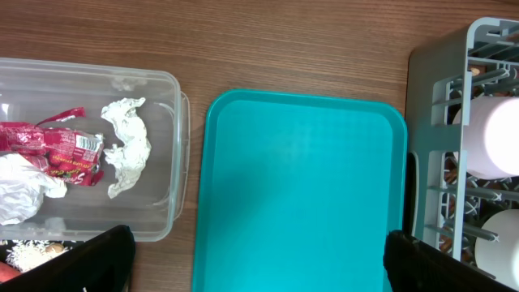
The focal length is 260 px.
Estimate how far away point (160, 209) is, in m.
0.378
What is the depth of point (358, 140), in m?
0.408
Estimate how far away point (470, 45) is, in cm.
31.9
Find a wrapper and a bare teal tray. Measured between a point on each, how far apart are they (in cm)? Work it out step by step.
Wrapper: at (49, 146), depth ≈ 34.5 cm
Bare teal tray: at (301, 178), depth ≈ 40.0 cm
Gap in the image plane ≈ 34.4 cm
Depth gap = 40.0 - 34.5 = 5.5 cm
Straight-line distance = √(gap in the image plane² + depth gap²) = √(34.4² + 5.5²) = 34.8 cm
